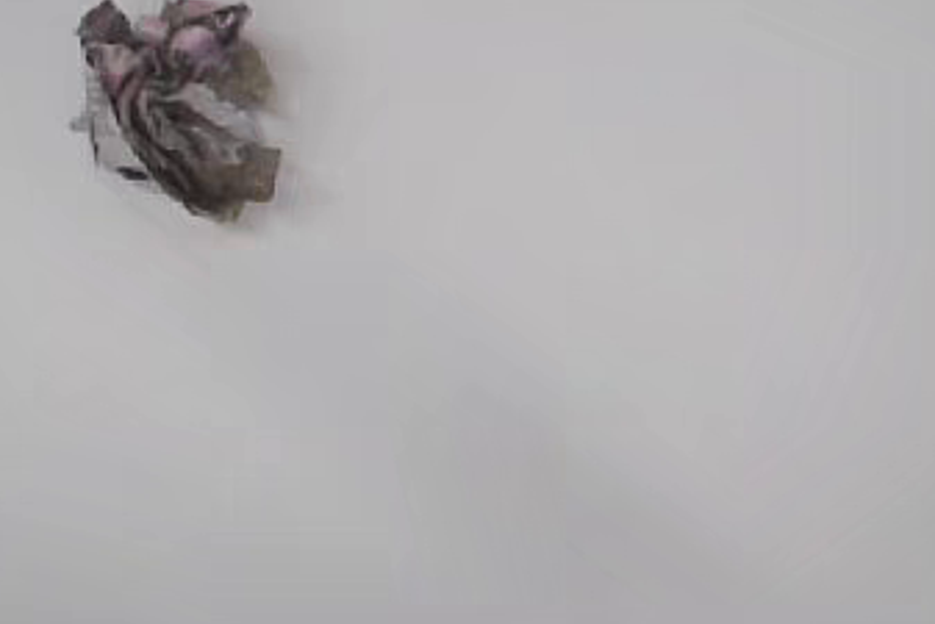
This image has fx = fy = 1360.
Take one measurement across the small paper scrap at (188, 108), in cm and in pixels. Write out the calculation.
Actual size ~ 3.7 cm
Endpoints: (87, 108), (259, 108)
Apparent size = 259 - 87 = 172 px
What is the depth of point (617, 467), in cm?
28.0
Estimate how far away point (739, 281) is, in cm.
27.6
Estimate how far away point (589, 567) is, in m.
0.282
